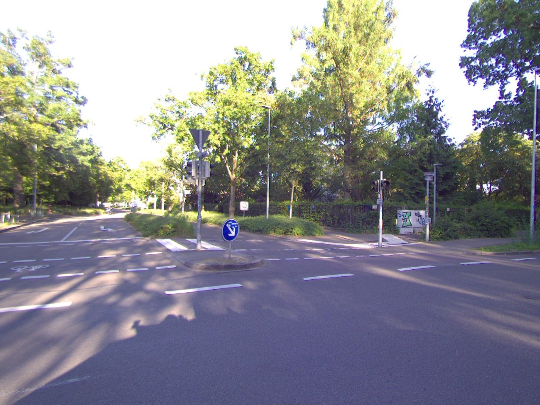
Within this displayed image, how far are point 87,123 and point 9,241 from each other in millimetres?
37621

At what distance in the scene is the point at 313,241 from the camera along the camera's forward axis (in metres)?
16.2

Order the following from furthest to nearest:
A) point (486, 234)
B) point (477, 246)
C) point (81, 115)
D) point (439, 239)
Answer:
point (81, 115) > point (486, 234) > point (439, 239) > point (477, 246)

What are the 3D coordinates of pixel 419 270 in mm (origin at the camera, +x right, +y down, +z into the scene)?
(4014, 1748, 8676)

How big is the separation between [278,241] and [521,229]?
40.0ft

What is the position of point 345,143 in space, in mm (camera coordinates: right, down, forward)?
(5872, -4437, 25594)

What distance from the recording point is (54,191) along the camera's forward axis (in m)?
67.0

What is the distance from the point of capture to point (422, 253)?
1214 cm

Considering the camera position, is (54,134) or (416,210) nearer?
(416,210)

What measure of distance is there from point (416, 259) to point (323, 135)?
17864 millimetres

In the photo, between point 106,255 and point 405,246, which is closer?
point 106,255

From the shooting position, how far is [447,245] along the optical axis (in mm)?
14945

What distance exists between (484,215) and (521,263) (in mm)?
10212

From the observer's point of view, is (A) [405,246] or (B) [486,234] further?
(B) [486,234]

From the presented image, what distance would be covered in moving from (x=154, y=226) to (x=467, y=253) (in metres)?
13.7

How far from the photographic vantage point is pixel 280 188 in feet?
119

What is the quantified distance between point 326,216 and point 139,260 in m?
16.7

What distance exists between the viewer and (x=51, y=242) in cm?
1426

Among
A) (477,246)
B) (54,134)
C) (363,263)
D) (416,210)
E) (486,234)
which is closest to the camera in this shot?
(363,263)

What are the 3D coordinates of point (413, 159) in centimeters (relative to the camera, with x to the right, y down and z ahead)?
(1223, -351, 2759)

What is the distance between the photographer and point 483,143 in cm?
2078

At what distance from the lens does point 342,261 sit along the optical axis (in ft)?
32.3

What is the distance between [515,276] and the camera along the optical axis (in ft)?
24.9
